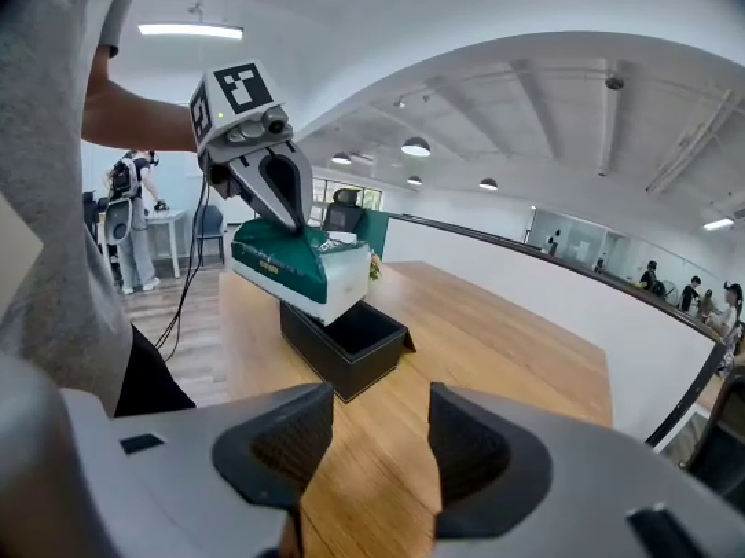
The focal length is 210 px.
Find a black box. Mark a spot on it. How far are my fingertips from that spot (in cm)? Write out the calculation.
Where the fingertips would meet: pixel (371, 381), depth ≈ 10.7 cm
Black box: pixel (352, 340), depth ≈ 42.0 cm
Forward = object depth − fingertip depth = 42.0 − 10.7 = 31.3 cm
Right of the fingertips ≈ -5.8 cm
Down from the fingertips ≈ 6.4 cm
Straight-line distance = √(forward² + right² + down²) = √(31.3² + (-5.8)² + 6.4²) = 32.5 cm
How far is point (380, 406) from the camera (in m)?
0.292
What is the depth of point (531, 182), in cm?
449.4
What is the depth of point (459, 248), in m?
1.062
